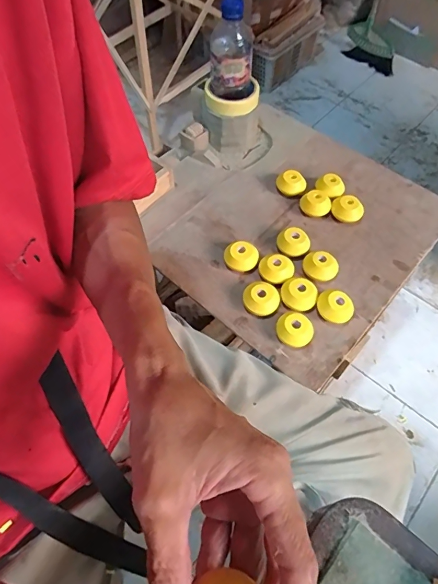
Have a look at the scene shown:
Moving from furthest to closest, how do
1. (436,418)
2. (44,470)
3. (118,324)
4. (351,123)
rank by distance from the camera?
(351,123), (436,418), (44,470), (118,324)

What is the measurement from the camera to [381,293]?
1.914ft

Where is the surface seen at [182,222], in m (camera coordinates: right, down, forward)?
(-0.059, -0.113, 0.653)

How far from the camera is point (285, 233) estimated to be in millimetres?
600

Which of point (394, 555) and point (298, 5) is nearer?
point (394, 555)

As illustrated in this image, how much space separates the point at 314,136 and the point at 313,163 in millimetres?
79

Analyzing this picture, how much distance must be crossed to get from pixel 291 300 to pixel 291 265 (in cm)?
6.5

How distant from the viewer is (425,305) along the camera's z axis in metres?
1.150

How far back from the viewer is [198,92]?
0.728 meters

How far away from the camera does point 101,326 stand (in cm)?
41.5

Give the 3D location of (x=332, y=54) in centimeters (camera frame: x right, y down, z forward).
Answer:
(56.2, -117.5, 199.4)

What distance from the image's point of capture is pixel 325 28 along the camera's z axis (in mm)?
2057

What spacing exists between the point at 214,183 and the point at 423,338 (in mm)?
750

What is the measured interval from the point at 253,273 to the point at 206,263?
0.073m

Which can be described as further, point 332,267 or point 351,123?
point 351,123

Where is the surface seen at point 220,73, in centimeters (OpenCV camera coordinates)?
(0.2, -35.0, 64.6)

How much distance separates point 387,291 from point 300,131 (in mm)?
378

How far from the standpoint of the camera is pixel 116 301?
0.268 m

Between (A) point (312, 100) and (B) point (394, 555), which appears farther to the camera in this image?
(A) point (312, 100)

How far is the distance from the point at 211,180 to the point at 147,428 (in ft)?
1.873

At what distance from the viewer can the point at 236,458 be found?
18.5 cm

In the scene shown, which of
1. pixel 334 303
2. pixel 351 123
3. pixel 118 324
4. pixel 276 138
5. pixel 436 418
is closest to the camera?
pixel 118 324

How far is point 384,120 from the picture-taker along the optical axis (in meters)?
1.646
